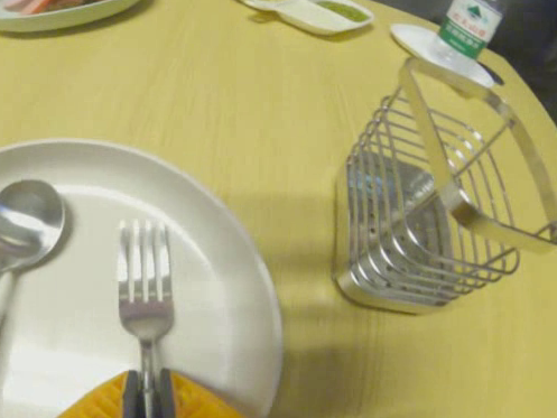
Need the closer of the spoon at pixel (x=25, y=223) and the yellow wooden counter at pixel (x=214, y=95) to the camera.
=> The spoon
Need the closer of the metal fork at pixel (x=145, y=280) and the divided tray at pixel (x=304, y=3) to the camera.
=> The metal fork
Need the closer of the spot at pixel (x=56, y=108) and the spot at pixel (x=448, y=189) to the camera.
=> The spot at pixel (x=448, y=189)
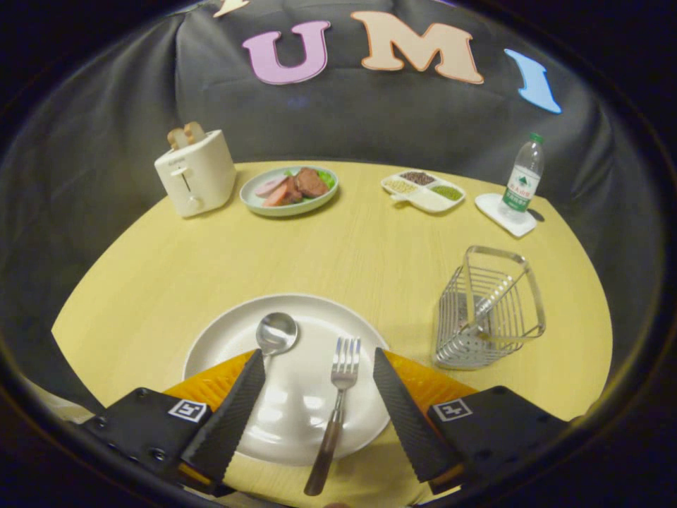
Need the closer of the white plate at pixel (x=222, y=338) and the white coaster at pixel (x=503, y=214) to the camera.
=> The white plate
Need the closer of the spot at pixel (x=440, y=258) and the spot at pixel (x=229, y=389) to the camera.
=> The spot at pixel (x=229, y=389)
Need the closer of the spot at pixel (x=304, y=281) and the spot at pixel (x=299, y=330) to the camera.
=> The spot at pixel (x=299, y=330)
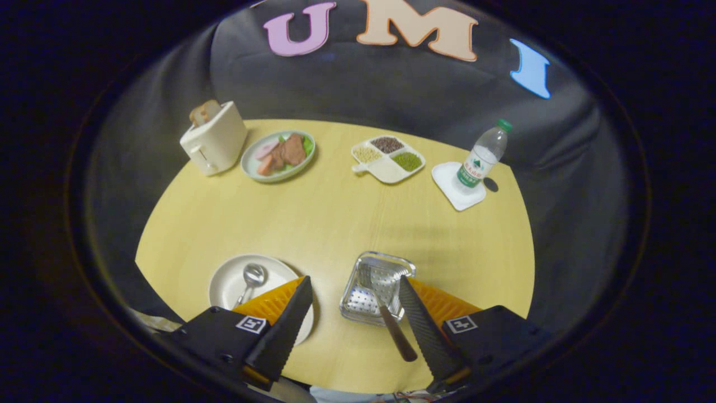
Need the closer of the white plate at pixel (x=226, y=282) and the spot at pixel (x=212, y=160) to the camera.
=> The white plate at pixel (x=226, y=282)
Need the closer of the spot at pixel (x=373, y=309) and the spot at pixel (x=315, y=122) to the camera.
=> The spot at pixel (x=373, y=309)
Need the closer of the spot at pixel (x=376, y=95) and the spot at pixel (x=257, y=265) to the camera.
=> The spot at pixel (x=257, y=265)
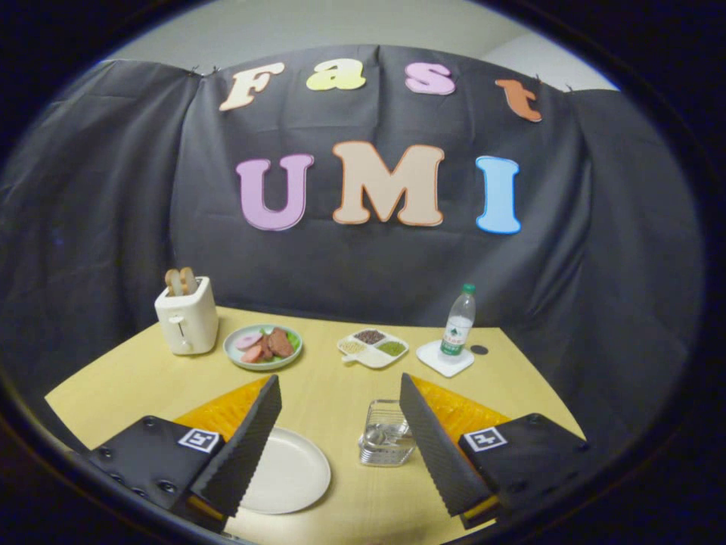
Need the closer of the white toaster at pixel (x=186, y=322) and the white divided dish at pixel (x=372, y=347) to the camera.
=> The white toaster
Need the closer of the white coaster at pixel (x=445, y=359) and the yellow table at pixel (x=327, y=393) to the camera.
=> The yellow table
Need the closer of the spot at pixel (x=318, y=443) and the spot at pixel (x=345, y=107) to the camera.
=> The spot at pixel (x=318, y=443)
